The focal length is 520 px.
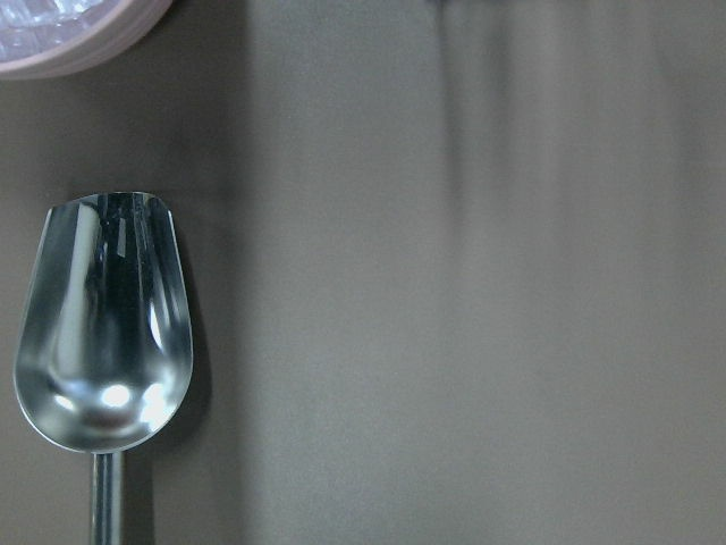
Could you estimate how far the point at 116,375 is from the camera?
29.6 cm

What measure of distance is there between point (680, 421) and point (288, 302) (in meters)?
0.270

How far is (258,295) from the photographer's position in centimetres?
32.8

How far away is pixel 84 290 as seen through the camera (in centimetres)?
29.5

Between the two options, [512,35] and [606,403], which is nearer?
[512,35]

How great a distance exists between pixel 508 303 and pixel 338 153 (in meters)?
0.143

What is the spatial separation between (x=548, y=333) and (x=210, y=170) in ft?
0.776

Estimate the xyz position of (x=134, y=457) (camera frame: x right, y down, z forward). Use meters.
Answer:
(-0.146, 0.118, 0.333)

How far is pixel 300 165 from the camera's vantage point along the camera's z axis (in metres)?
0.323

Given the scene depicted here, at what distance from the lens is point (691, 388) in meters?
0.346

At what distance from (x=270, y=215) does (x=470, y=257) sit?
0.420ft

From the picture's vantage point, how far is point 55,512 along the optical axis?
13.10 inches

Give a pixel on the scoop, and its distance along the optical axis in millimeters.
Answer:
(102, 351), 295 millimeters

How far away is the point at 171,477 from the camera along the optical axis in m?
0.335

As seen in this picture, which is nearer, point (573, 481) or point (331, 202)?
point (331, 202)

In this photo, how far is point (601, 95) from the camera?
1.075 ft

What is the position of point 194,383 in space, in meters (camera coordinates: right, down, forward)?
(-0.107, 0.071, 0.331)

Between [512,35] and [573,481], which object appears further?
[573,481]
